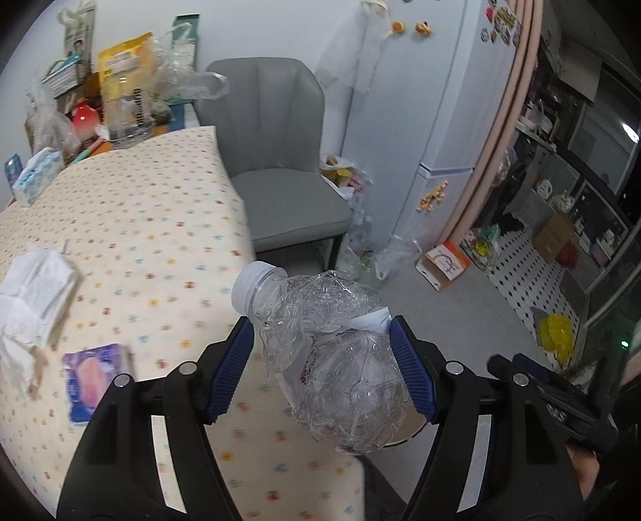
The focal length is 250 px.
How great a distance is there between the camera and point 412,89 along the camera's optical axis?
2.389 feet

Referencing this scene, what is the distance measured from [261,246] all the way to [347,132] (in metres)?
0.818

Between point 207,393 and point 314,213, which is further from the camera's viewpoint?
point 314,213

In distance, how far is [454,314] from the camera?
1.113 meters

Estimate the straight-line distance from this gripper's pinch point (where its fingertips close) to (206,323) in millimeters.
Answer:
101

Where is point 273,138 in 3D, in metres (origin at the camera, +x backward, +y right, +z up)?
(-0.870, -0.183, 0.463)

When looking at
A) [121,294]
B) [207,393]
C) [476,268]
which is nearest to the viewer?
[207,393]

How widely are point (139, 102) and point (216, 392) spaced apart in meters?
0.566

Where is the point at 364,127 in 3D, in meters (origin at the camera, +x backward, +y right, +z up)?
(-1.028, 0.208, 0.607)

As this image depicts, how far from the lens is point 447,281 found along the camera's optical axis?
1145mm

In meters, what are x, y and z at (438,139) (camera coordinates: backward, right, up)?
(-0.745, 0.426, 0.424)

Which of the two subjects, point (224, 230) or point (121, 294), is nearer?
point (121, 294)

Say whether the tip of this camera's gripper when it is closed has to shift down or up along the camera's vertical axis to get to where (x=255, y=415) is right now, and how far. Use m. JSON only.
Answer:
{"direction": "down", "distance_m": 0.070}

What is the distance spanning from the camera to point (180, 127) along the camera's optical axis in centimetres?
47.1

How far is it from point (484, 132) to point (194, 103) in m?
1.198

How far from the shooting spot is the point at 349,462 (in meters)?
0.128

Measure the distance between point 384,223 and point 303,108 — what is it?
63.8cm

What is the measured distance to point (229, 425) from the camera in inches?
4.96

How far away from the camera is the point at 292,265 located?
1174 mm

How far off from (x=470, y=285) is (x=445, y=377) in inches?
58.56

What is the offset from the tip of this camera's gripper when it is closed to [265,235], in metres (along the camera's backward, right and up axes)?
(-0.555, -0.156, 0.096)

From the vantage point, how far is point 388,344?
116 millimetres

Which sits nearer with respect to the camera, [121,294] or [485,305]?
[121,294]

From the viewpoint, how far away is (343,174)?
3.742 ft

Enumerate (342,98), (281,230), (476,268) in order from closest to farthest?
(281,230)
(342,98)
(476,268)

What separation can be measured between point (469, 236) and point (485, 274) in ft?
0.912

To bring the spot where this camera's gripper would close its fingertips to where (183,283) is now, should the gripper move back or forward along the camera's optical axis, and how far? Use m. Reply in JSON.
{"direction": "forward", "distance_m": 0.064}
